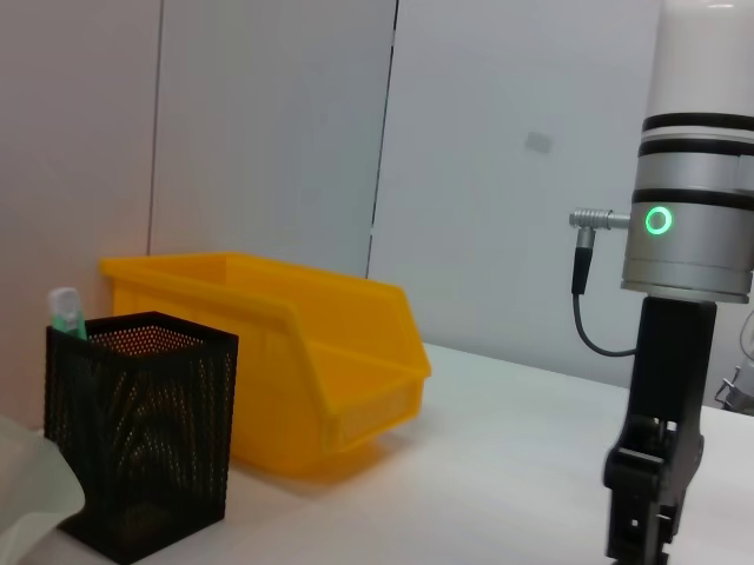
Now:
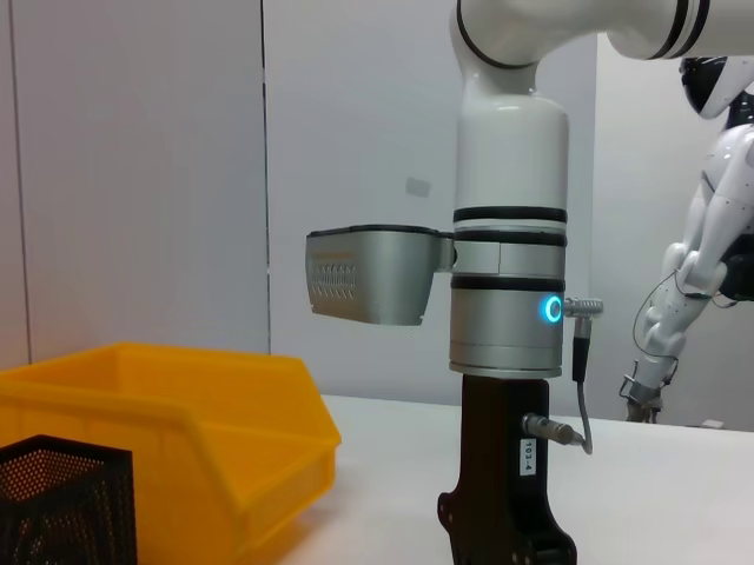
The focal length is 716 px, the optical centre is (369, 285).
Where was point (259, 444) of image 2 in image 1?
[350, 364]
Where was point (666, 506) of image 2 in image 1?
out of view
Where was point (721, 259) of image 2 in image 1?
out of view
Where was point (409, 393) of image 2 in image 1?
[498, 352]
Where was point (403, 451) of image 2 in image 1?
[488, 401]
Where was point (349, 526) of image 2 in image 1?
[428, 457]
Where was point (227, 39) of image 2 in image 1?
out of view
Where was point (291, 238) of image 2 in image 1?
[400, 184]
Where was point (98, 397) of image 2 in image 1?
[209, 289]
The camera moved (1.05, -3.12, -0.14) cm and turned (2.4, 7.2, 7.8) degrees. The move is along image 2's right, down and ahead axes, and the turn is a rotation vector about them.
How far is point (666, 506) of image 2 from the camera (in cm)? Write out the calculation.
Same point in image 1: out of view, so can't triangulate
Estimated depth ≈ 57.4 cm
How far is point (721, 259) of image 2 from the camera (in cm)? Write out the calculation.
Same point in image 1: out of view, so can't triangulate
Estimated depth ≈ 184.7 cm
